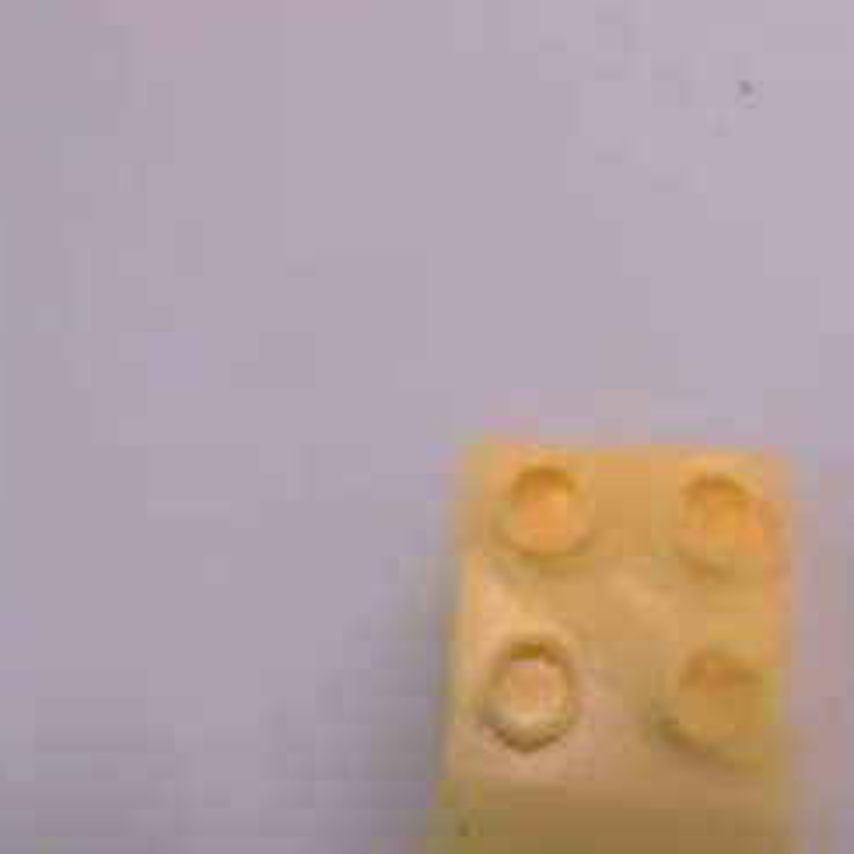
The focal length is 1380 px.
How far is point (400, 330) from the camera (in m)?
0.157
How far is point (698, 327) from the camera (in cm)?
16.2
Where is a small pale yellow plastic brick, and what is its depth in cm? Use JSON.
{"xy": [624, 708], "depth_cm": 12.2}
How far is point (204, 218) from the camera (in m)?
0.161
